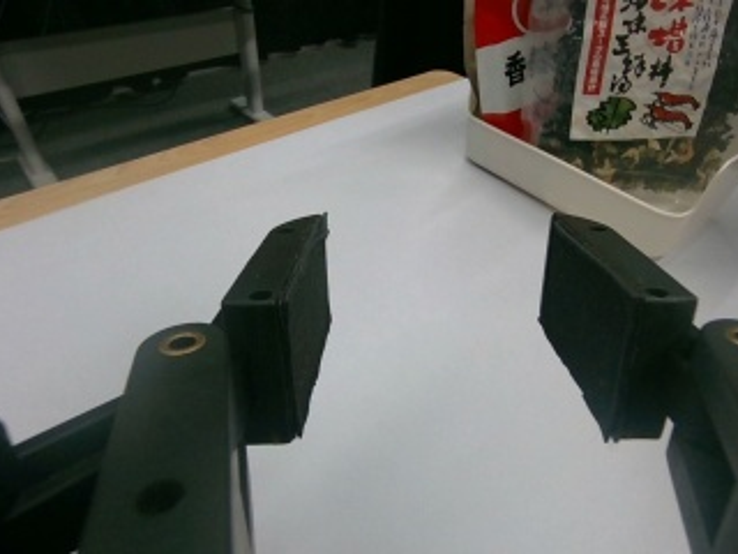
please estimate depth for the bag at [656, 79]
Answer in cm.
Looks like 36.4 centimetres.

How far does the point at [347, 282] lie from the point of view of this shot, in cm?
The depth is 36.0 centimetres.

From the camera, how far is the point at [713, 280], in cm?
The point at [713, 280] sits about 37.9 centimetres away.

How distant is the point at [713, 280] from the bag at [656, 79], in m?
Looks like 0.164 metres.

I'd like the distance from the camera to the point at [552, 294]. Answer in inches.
Its depth is about 4.2 inches.

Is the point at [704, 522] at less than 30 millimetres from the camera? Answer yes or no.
No.

